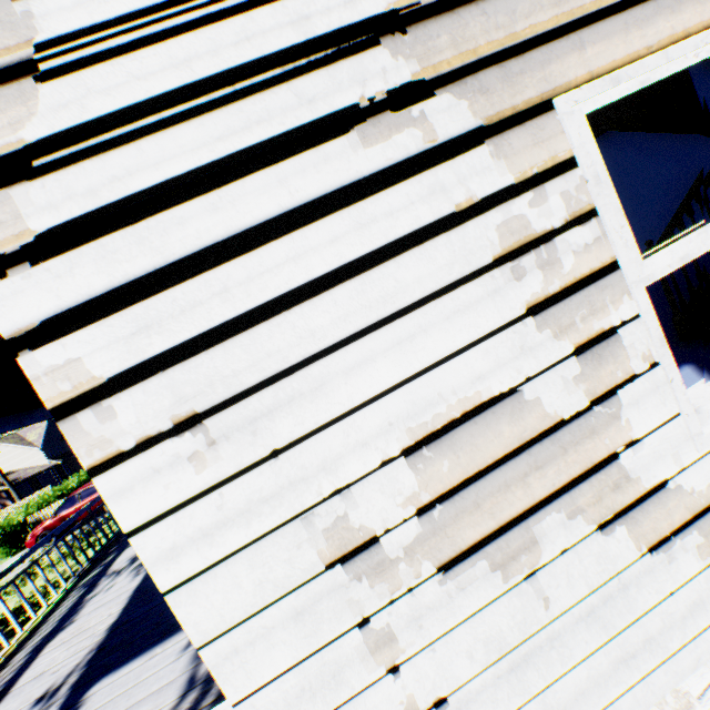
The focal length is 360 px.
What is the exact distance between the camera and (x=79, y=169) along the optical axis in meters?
1.10

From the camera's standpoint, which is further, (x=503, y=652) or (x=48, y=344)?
(x=503, y=652)

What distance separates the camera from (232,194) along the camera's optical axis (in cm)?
118

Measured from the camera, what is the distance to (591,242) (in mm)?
1433

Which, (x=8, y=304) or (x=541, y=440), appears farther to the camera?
(x=541, y=440)

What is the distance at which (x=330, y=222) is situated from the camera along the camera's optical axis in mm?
1244

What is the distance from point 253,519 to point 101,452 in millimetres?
535

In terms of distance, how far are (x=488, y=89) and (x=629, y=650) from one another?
7.77ft

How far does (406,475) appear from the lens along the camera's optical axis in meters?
1.32

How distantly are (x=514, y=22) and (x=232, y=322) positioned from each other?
1.55m

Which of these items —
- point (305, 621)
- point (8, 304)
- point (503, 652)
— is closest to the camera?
point (8, 304)

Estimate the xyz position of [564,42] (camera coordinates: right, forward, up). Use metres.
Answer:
(0.82, 1.39, 1.22)

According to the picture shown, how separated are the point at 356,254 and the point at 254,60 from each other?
72 centimetres

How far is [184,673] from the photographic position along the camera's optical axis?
3.18 metres

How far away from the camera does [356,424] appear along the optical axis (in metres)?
1.28

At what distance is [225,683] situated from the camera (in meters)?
1.22

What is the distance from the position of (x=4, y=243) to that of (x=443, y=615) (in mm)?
1949

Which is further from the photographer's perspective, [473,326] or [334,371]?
[473,326]

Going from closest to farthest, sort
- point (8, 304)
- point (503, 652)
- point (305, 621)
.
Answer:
point (8, 304) < point (305, 621) < point (503, 652)

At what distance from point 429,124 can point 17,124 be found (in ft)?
4.33

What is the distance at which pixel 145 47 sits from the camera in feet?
3.70

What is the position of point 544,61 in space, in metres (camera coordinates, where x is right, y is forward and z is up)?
(0.73, 1.38, 1.14)

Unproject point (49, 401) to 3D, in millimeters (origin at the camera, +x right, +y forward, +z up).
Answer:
(-950, 1104, -143)
